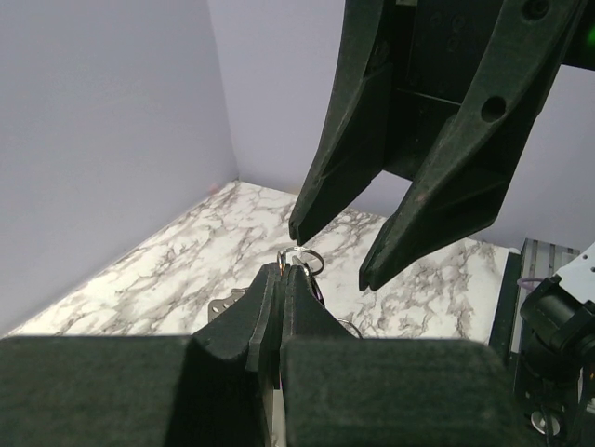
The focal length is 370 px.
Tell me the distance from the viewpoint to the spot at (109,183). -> 725 millimetres
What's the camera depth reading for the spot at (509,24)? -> 117 millimetres
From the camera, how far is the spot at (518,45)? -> 117 millimetres
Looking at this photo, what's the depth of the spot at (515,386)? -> 31 millimetres
